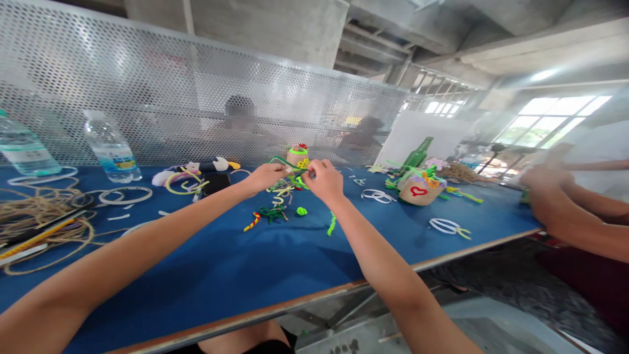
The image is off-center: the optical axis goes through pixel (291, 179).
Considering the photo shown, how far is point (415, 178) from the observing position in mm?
501

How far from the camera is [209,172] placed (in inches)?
24.02

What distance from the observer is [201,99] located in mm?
3854

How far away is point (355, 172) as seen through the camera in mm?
825

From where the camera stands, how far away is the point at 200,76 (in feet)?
10.87

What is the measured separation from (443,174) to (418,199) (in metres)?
0.73

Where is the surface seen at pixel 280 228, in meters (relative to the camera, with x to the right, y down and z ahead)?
(-0.024, 0.141, 0.336)

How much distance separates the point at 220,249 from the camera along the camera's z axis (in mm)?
269

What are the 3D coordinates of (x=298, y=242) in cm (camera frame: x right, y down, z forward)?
(1.3, 16.4, 30.8)

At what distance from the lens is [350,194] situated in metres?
0.54

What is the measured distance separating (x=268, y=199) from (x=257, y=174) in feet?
0.64

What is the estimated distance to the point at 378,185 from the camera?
0.66 meters

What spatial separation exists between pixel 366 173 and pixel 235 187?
75.3 cm

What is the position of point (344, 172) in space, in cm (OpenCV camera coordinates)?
(27.1, -5.0, 79.9)

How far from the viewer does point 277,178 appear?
11.57 inches
